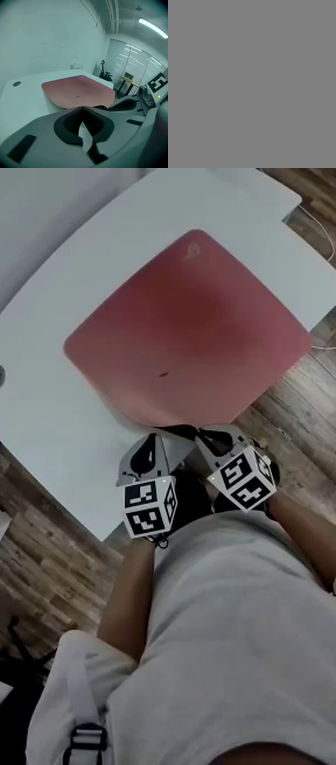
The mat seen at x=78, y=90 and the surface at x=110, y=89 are 1 ft apart.
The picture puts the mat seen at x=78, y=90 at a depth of 1 ft.
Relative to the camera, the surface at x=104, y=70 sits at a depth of 8 ft.
